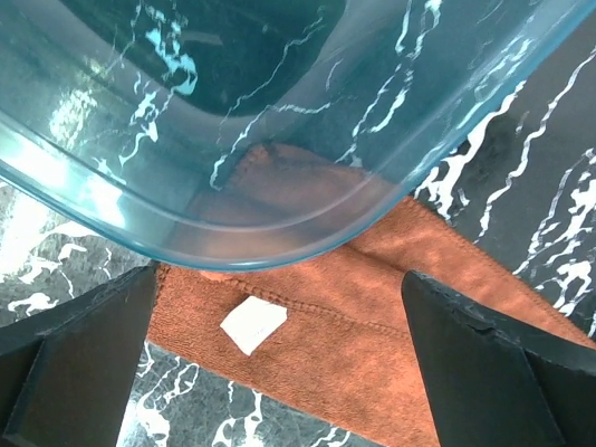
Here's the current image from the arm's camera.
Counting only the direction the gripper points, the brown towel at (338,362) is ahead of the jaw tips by 29 mm.
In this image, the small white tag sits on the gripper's left.
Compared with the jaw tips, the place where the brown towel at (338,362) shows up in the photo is lower.
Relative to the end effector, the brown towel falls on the right.
